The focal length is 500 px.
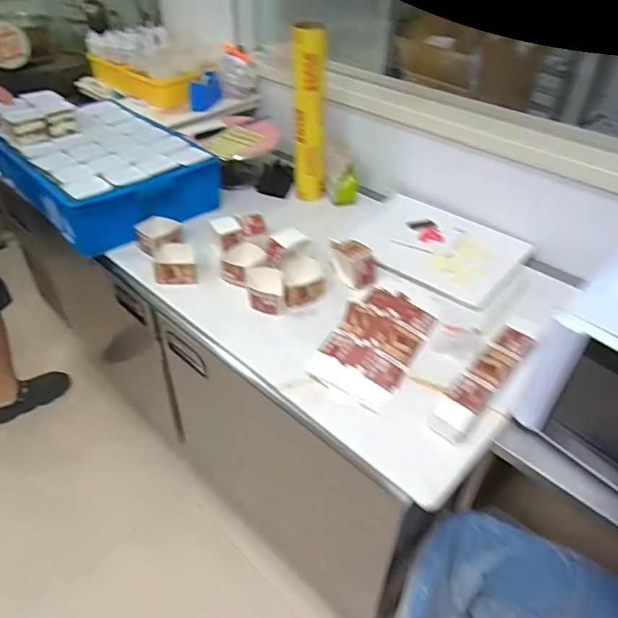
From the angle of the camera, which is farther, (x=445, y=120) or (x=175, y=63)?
(x=175, y=63)

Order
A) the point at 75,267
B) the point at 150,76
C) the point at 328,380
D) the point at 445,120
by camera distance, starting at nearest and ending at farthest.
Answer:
the point at 328,380 < the point at 445,120 < the point at 150,76 < the point at 75,267

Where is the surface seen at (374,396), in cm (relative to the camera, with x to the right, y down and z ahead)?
(12.0, 16.2, 92.9)

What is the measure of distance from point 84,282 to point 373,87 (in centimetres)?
139.7

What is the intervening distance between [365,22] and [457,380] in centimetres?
185.8

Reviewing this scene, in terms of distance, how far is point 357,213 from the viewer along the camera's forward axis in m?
1.44

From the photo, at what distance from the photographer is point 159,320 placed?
124.9 centimetres

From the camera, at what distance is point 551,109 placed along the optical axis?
7.075ft

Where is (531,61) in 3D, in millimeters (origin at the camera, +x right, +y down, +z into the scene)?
(672, -749, 1527)

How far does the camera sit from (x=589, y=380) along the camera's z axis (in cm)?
91.1

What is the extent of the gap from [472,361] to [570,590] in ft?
1.63

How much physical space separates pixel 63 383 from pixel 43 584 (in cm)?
71.3

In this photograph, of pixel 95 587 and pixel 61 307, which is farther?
pixel 61 307

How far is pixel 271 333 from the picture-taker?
1103mm

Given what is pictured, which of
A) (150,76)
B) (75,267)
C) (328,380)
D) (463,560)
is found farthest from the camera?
(75,267)

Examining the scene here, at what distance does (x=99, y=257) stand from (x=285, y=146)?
0.80 meters

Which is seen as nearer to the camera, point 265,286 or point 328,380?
point 328,380

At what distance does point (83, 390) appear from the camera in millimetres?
2004

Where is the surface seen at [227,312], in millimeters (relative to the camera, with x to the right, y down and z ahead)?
(-185, 9, 1148)

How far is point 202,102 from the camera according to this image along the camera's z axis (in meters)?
1.66

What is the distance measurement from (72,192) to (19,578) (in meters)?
1.30

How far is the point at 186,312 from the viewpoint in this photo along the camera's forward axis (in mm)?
1176

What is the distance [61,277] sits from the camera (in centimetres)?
202.0
